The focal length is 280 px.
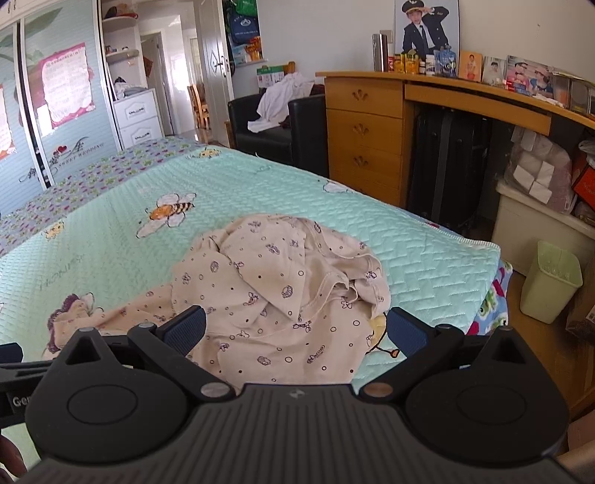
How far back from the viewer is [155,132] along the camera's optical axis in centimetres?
207.5

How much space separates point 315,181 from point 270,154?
37.82 inches

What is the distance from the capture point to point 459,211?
0.990 meters

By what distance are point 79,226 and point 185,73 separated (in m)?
3.749

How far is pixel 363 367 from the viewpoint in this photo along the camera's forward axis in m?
0.225

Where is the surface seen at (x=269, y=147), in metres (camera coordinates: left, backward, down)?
(0.157, -1.419, -0.513)

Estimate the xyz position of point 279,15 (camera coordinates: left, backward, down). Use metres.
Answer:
(0.158, -1.662, -1.825)

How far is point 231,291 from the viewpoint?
0.282m

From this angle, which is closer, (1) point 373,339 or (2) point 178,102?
(1) point 373,339

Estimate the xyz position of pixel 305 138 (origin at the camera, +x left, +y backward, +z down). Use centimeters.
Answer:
(-2.8, -123.7, -48.9)

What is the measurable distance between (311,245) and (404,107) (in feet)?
2.860

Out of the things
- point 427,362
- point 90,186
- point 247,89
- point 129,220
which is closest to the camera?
point 427,362

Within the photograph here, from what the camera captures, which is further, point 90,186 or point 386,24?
point 386,24

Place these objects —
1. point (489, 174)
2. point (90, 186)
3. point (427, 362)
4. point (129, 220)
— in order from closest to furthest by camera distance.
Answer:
point (427, 362)
point (129, 220)
point (90, 186)
point (489, 174)

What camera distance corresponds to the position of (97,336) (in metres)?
0.069

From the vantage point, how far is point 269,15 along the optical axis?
1.742 m

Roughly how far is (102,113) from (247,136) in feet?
4.590

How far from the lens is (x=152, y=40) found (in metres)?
2.601

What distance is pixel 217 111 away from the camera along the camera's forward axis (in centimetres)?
266.2

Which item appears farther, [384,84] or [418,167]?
[418,167]

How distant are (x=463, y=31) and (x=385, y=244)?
4.376ft

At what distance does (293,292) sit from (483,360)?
209mm

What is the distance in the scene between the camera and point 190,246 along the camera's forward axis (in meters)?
0.427
